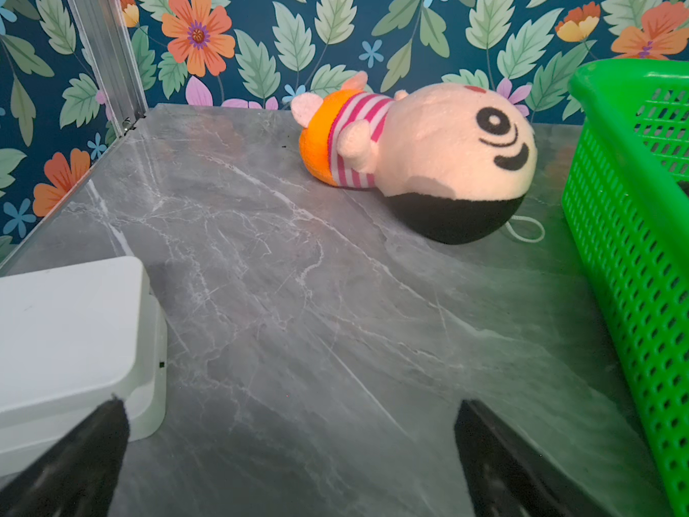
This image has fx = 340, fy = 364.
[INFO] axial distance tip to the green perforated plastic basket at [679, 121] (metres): 0.21
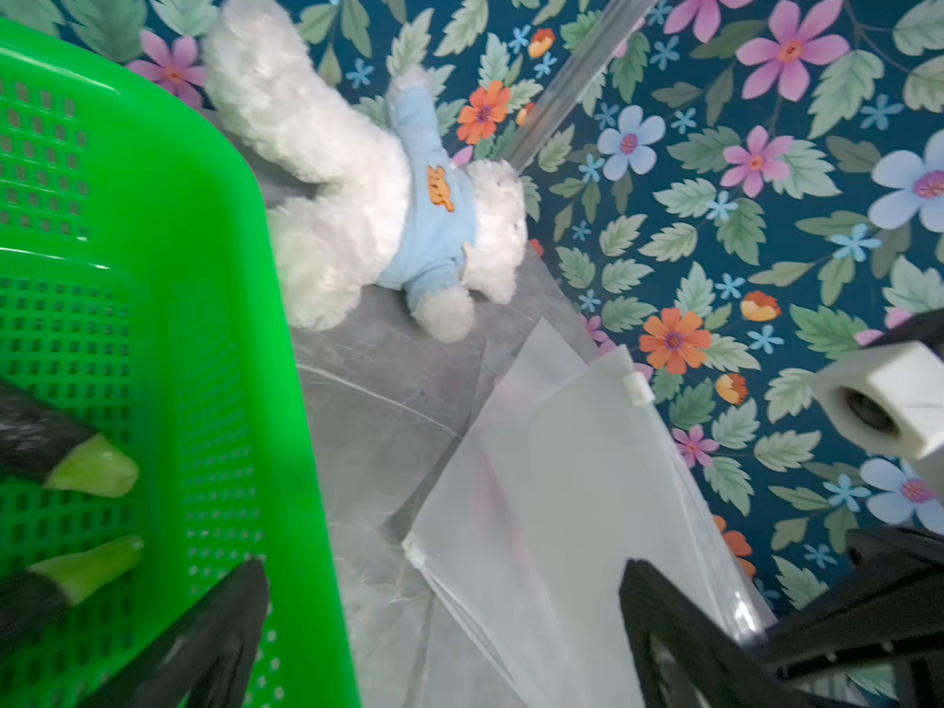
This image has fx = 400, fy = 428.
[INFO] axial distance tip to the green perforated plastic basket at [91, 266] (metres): 0.15
